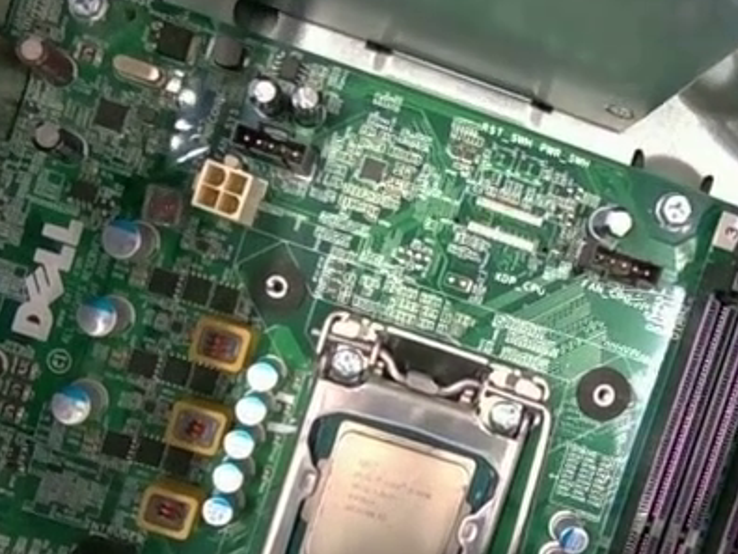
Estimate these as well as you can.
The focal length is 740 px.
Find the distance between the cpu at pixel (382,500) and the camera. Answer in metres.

approximately 0.155 m

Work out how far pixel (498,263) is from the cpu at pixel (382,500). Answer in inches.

approximately 2.2 in

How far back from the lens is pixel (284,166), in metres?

approximately 0.163 m

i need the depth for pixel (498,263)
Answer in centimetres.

approximately 16.1 cm

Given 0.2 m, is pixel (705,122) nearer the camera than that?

yes

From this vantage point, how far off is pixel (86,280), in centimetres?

approximately 16.5 cm

